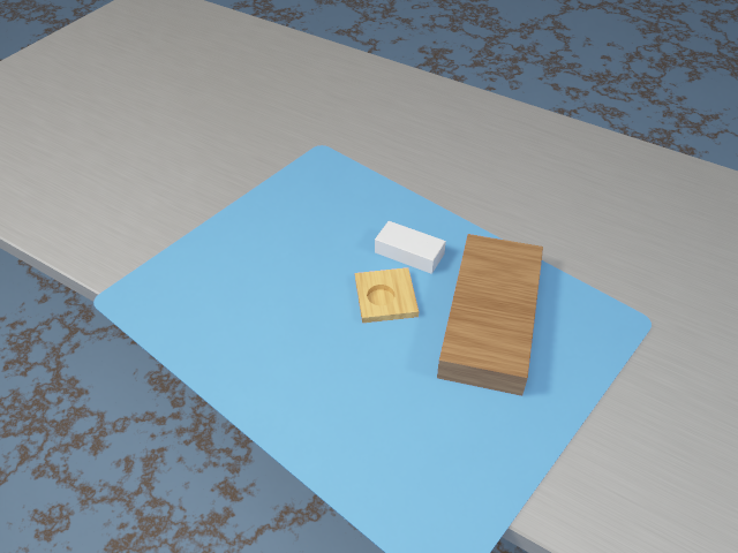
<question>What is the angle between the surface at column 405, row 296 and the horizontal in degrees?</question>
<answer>0</answer>
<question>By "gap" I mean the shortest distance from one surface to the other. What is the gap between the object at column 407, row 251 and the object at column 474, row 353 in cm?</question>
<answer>2.3</answer>
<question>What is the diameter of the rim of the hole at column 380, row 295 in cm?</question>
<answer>3.1</answer>
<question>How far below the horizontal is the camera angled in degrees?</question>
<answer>48</answer>
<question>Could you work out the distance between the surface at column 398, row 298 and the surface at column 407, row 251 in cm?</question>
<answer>6.2</answer>
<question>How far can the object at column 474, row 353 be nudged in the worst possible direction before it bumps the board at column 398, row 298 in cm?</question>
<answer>3.4</answer>
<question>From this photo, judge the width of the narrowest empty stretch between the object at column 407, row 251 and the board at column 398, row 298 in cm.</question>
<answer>1.1</answer>
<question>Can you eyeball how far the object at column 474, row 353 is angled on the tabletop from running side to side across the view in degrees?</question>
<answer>76</answer>
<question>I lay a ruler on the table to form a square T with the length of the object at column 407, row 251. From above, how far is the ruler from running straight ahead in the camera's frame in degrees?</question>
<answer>28</answer>
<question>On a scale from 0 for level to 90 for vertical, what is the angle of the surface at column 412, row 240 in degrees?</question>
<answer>0</answer>
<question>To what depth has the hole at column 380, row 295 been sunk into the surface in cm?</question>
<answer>0.9</answer>
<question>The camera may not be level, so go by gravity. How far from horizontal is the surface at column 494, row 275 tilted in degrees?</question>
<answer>0</answer>
